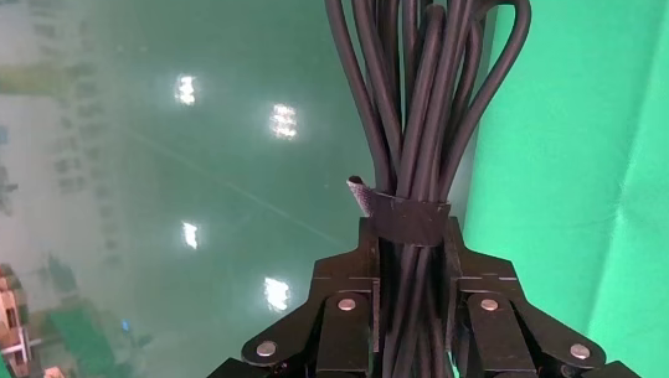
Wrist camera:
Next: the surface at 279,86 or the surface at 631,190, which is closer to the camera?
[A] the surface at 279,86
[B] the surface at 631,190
B
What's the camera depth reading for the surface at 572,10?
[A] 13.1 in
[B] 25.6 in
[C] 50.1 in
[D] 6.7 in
A
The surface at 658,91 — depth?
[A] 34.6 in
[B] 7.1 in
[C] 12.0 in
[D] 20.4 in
C
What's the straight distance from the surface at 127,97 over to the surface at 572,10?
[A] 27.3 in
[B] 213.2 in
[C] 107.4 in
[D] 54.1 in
A
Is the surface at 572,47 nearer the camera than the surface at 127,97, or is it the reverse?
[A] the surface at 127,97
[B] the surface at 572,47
B
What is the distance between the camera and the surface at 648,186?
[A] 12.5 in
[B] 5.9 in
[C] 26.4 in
A
